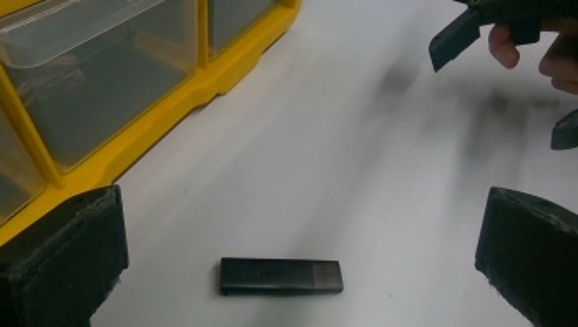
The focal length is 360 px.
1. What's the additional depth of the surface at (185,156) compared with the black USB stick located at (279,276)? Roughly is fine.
around 5 cm
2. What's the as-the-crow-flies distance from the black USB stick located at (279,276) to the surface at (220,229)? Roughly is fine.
around 4 cm
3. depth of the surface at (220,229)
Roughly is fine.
around 20 cm
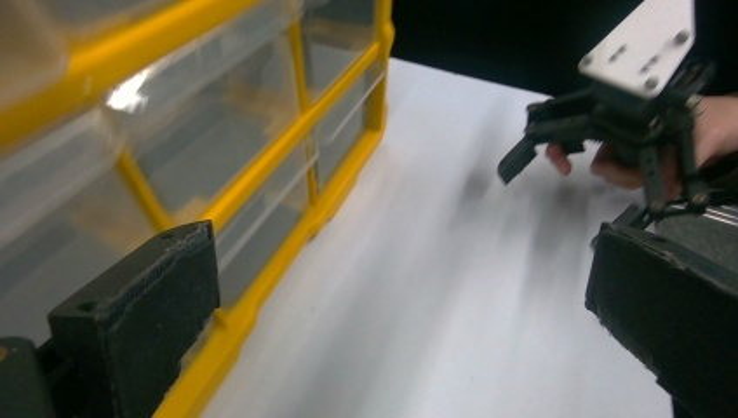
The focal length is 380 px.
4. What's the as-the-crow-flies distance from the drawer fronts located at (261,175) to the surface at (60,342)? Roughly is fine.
around 18 cm
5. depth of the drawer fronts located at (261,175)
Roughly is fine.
around 23 cm
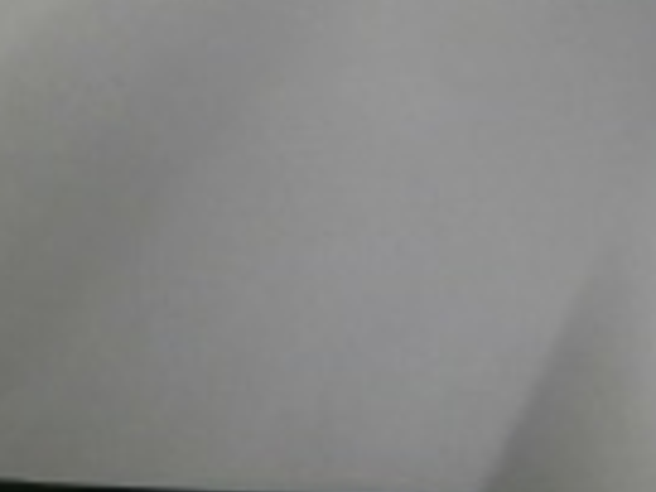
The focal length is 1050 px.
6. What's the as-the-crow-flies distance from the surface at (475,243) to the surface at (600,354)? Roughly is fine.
around 2 cm
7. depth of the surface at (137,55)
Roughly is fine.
around 15 cm
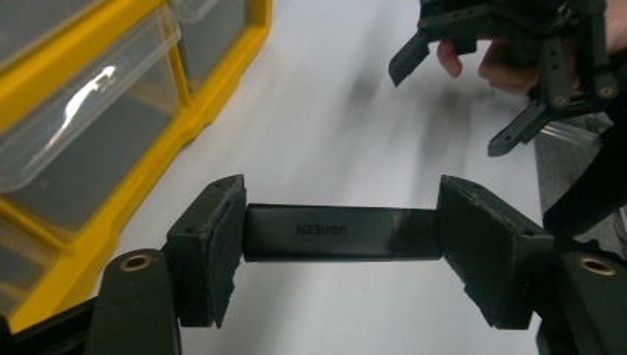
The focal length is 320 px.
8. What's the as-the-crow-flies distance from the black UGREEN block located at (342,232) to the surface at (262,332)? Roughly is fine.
around 14 cm
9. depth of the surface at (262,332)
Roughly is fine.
around 19 cm
